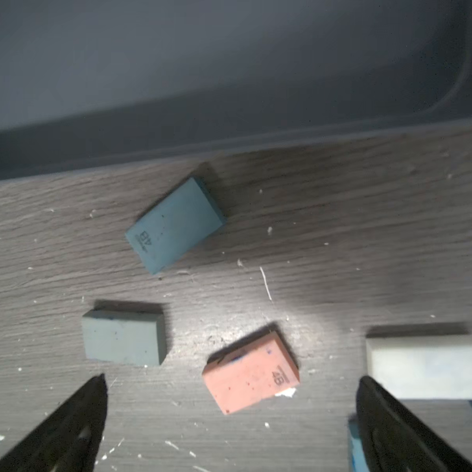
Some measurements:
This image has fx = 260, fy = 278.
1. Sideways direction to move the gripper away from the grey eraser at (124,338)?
right
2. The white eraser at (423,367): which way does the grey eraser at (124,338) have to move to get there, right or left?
right
